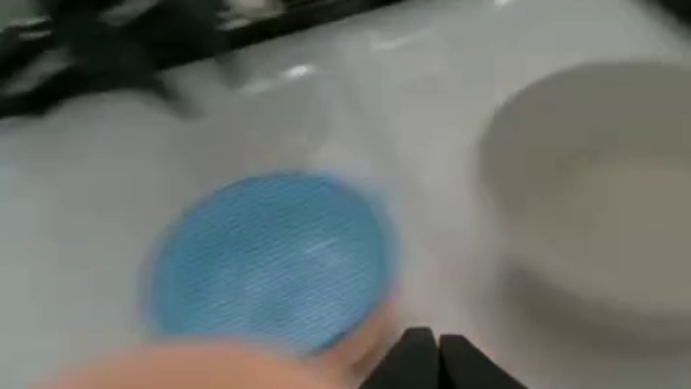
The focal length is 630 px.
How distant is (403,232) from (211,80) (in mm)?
269

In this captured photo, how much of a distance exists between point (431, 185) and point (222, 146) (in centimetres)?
17.3

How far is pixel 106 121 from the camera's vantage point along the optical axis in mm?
562

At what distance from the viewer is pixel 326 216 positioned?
1.124ft

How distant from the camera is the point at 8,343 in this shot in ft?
1.287

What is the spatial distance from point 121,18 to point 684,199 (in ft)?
1.159

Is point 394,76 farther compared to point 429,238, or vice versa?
point 394,76

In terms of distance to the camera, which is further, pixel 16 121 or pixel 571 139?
pixel 16 121

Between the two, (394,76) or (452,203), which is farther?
(394,76)

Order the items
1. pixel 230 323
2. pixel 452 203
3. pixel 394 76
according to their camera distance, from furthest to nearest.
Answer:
1. pixel 394 76
2. pixel 452 203
3. pixel 230 323

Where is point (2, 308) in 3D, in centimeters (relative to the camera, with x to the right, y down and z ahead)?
(-22.5, 7.5, 41.6)

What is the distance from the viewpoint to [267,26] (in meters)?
0.613

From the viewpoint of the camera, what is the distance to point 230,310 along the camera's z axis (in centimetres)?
33.2

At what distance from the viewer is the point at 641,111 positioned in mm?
380

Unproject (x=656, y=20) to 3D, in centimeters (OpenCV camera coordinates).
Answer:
(27.0, -15.0, 54.7)

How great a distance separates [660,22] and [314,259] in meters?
0.401

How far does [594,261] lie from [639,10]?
0.307 meters

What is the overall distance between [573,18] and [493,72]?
10.9cm

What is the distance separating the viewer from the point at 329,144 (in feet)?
1.615

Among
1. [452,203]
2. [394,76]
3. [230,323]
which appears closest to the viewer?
[230,323]

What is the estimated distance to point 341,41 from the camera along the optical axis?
1.976ft

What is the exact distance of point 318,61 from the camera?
1.921ft

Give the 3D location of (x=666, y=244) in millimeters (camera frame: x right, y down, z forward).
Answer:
(191, 29, 364)
